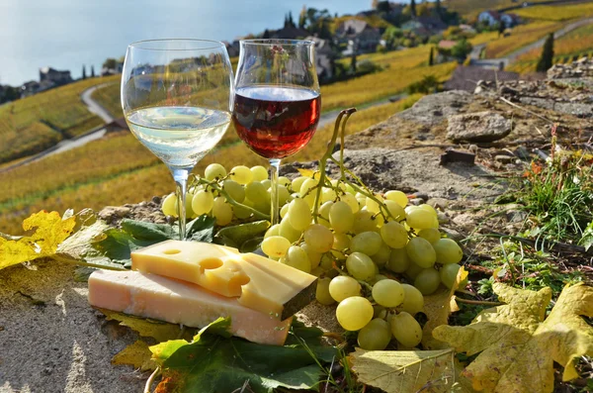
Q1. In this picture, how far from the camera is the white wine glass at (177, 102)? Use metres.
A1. 0.673m

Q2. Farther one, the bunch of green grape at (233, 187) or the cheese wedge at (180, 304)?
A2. the bunch of green grape

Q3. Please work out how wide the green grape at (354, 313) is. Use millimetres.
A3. 25mm

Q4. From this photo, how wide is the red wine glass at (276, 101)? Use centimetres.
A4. 7.2cm

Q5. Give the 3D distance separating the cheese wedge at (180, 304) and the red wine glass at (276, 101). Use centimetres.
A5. 18.4cm

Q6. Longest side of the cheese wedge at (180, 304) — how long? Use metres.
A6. 0.156m

